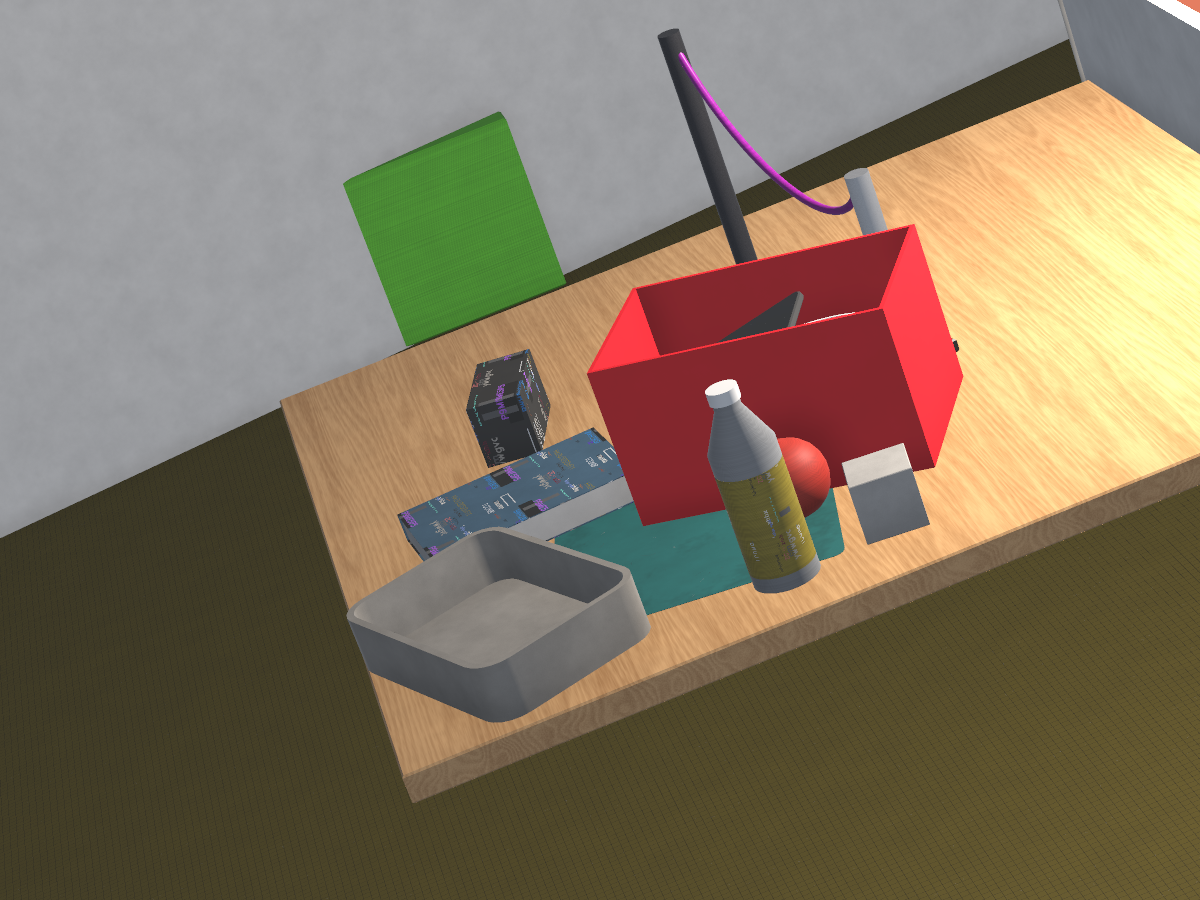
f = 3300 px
Say which is nearer to the lens: the box at pixel 508,408 or the cube at pixel 885,493. Reply in plain English.
Answer: In the depth comparison of the box at pixel 508,408 and the cube at pixel 885,493, the closer one is the cube.
What's the depth to the bin at pixel 499,623? Reply in plain English.
Answer: Seen from the camera, the bin at pixel 499,623 lies at a depth of 10.3 feet.
Work out how much farther the point at 202,874 lies from the camera than the point at 851,361 does. Reply in plain English.
Answer: The distance from the camera to the point at 202,874 exceeds that to the point at 851,361 by 5.5 feet.
How far is the point at 11,867 from me, looking through this camera? Reply in plain English.
Answer: The camera's distance to the point at 11,867 comes out to 16.4 feet.
In terms of depth, which comes first from the camera: the bottle at pixel 758,495 or the point at 7,80? Reply in plain English.
Answer: Between the bottle at pixel 758,495 and the point at 7,80, the one closer to the camera is the bottle at pixel 758,495.
Distance of the point at 437,328 from camera < 12 feet? (Y/N)
Answer: N.
Say the depth of the point at 832,303. Reply in plain English.
Answer: In this image, the depth of the point at 832,303 is roughly 10.8 feet.
How far is the point at 591,342 from where the picture was taken? Reply in plain English.
Answer: The point at 591,342 has a depth from the camera of 12.3 feet.
